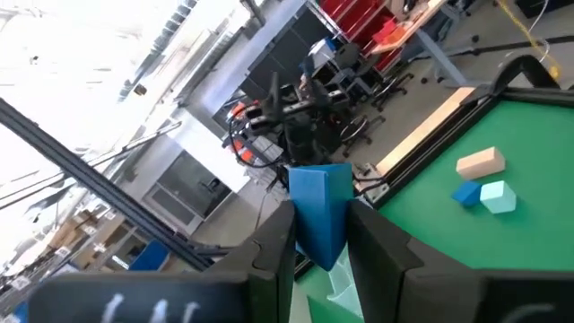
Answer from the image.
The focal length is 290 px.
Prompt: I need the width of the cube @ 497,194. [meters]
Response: About 0.045 meters.

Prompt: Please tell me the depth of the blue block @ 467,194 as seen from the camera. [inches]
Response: About 17.4 inches.

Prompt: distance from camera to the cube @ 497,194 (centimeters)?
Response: About 37.7 centimeters.

